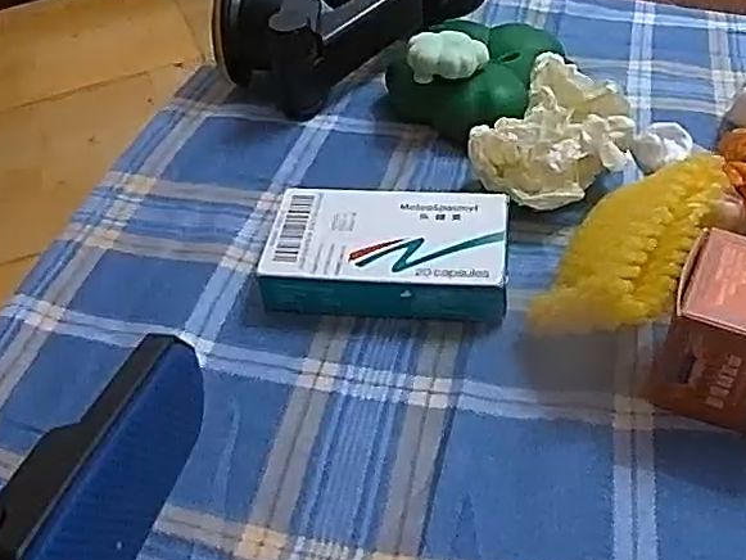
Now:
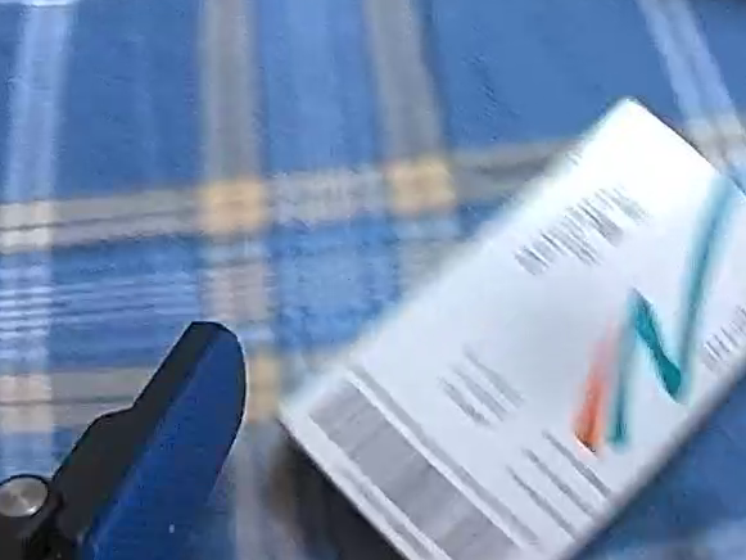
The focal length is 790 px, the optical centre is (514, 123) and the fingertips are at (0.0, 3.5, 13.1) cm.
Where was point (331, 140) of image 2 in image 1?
[342, 523]
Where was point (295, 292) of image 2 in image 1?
out of view
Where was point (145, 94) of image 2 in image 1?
[229, 448]
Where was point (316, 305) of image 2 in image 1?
out of view
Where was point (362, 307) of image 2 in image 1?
out of view
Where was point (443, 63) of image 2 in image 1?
[440, 492]
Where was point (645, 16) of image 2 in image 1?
[613, 486]
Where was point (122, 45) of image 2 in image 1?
[226, 410]
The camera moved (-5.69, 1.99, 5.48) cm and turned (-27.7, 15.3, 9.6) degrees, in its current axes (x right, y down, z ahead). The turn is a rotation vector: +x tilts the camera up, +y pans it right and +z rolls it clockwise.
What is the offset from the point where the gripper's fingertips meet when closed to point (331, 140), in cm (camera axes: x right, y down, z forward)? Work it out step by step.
In image 1: (342, 523)
Lens distortion: large, but it mostly cancels out here
Corrected for the turn = (342, 523) rotated by (27.7, -15.3, -9.6) degrees = (174, 164)
Disparity in x = 174 - 331 = -157 px
Pixels from centre = 174 - 514 = -340 px
Depth = (focal length * move right - pixels from centre * move ahead) / disparity = (790 * (-5.69) - (-340) * 5.48) / (-157) = (-4495.1 - (-1863.2)) / (-157) = -2631.9 / (-157) = 16.8 cm
Right of the camera = (x - centre x) * depth / focal length = (331 - 514) * 16.8 / 790 = -3.9 cm
Down from the camera = (y - centre y) * depth / focal length = (140 - 123) * 16.8 / 790 = 0.4 cm
Offset = (right, down, depth) - fingertips = (-3.9, 0.4, 16.8) - (0.0, 3.5, 13.1) = (-3.9, -3.1, 3.7) cm
Would the fingertips close on that exact spot? no
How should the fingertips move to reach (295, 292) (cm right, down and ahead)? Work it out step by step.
In image 1: out of view, so can't triangulate
Estimated depth ~ 14.4 cm
Right of the camera ~ -4.2 cm
Down from the camera ~ 3.2 cm
Offset = (right, down, depth) - fingertips = (-4.2, 3.2, 14.4) - (0.0, 3.5, 13.1) = (-4.2, -0.3, 1.3) cm
Would the fingertips close on that exact spot? maybe
